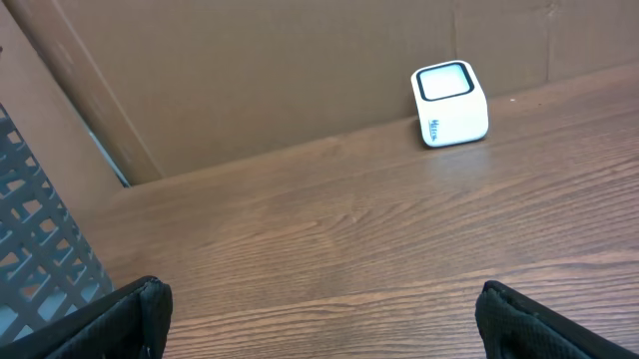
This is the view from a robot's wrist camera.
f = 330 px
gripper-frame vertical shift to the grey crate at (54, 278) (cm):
down 11.4
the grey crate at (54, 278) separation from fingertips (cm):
27.6
